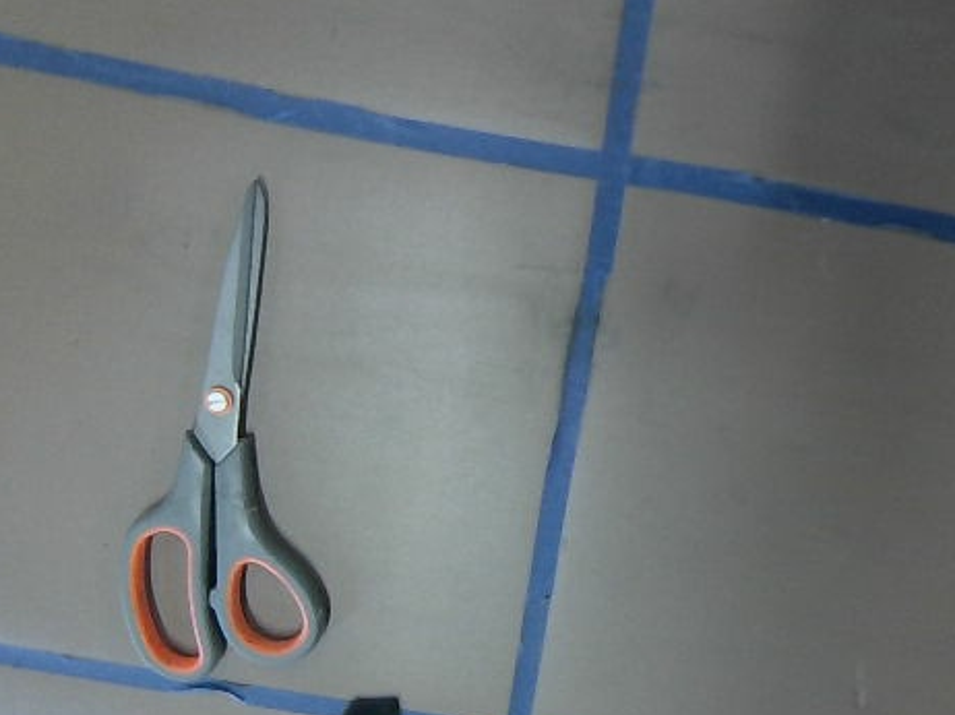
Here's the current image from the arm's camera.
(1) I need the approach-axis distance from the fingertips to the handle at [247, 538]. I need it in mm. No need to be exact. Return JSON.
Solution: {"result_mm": 253}
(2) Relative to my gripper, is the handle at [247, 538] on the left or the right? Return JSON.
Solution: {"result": "left"}
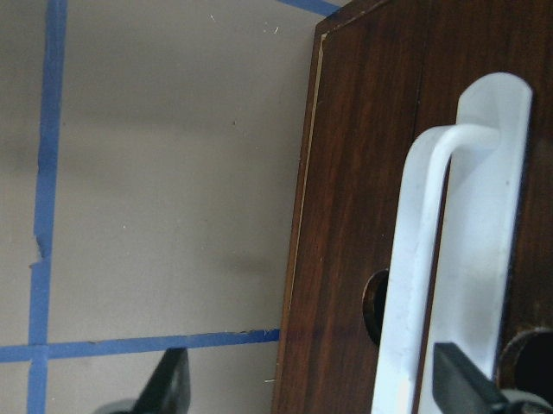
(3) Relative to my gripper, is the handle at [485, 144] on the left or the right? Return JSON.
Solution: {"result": "right"}
